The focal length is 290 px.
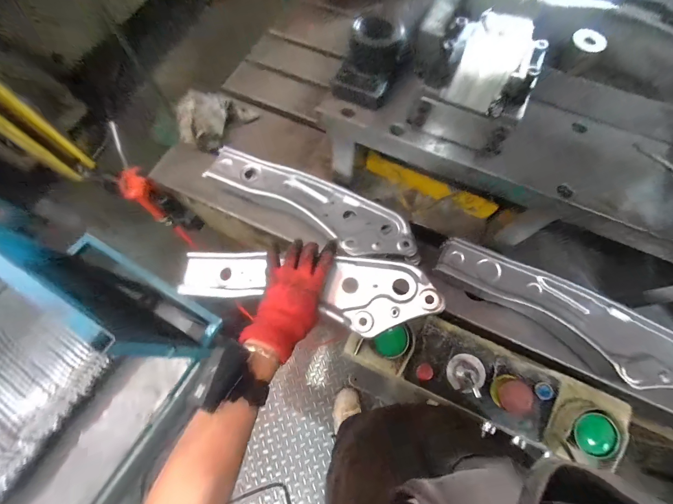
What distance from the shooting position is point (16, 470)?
2.532 feet

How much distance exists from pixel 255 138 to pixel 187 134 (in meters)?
0.153

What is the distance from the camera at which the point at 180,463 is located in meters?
0.281

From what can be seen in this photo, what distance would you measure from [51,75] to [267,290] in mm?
2630

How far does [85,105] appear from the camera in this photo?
2.114 metres

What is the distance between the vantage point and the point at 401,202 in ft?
1.997

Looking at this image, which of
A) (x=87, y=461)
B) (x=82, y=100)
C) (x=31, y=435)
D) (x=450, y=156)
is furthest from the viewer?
(x=82, y=100)

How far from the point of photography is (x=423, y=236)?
23.74 inches

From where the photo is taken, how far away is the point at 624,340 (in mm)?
497

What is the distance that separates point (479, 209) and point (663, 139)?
0.816 feet

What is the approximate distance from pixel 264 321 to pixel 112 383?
80.9 cm

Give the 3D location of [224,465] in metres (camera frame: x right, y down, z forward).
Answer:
(-0.112, 0.215, 0.293)

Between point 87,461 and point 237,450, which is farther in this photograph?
point 87,461

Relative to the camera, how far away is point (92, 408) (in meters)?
0.852

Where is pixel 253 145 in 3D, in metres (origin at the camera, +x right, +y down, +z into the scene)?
(-0.213, -0.272, 0.742)

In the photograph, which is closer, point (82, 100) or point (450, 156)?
point (450, 156)

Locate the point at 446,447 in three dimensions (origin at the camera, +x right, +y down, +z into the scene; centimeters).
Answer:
(25.8, 46.2, 68.8)

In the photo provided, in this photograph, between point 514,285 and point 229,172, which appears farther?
point 229,172

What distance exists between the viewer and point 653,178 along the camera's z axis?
1.357 ft

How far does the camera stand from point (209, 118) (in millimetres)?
652

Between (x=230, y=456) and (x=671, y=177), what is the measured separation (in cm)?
66.5

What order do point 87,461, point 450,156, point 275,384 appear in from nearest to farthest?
point 450,156 < point 87,461 < point 275,384

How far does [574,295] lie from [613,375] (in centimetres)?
13.8
